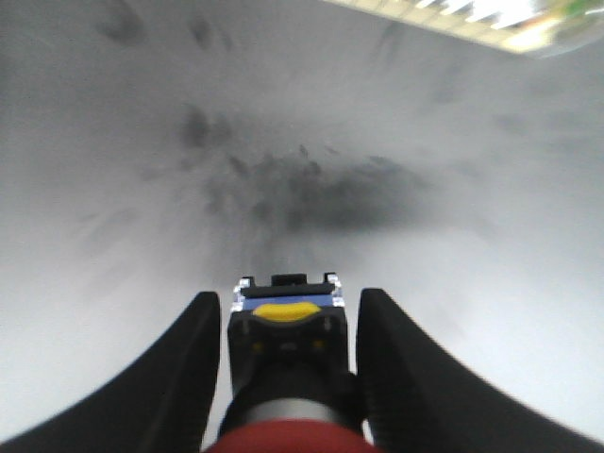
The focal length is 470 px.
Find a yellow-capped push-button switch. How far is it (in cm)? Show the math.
Location: (274, 311)
Edges: (254, 314), (320, 309)
Apparent size = √((320 - 254)² + (314 - 309)²) = 66 px
True size ≈ 1.7 cm
Distance from the camera = focal length × true size / apparent size = 470 × 1.7 / 66 = 12.1 cm
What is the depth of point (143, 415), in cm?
6.7
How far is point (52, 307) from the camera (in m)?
0.204
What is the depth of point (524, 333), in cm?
19.4
